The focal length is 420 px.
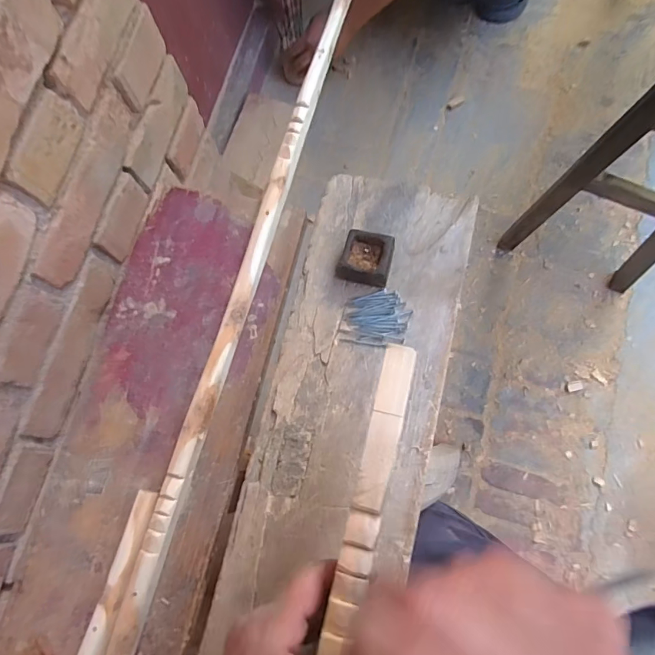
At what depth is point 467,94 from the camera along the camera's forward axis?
114.1 cm

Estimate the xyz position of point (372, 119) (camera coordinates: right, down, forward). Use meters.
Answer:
(0.116, -0.507, 1.132)

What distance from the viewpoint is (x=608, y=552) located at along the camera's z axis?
752 mm

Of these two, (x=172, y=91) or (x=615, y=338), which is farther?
(x=615, y=338)

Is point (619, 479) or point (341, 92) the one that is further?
point (341, 92)

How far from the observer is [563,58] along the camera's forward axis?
1171 mm

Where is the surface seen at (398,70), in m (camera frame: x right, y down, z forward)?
(0.189, -0.655, 1.190)

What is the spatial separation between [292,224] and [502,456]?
644 mm

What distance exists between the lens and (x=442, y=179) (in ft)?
3.454

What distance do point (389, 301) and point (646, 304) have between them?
77.7 centimetres

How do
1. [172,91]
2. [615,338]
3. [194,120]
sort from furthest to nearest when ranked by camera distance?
[615,338]
[194,120]
[172,91]

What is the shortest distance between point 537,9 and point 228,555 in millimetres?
1483

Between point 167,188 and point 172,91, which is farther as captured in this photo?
point 172,91

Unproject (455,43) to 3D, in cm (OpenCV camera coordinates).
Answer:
(33.7, -72.3, 119.4)

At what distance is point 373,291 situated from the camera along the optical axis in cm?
44.3

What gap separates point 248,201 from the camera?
0.508m

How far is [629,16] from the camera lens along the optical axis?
1.218 metres

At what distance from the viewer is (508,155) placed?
1049mm

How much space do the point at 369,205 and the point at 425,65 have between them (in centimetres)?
91.9

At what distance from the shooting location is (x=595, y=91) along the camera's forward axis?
113.1 centimetres

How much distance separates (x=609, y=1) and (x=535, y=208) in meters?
0.851

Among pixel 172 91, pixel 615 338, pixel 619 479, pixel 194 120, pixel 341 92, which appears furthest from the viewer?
pixel 341 92

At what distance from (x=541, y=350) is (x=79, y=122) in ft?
2.861
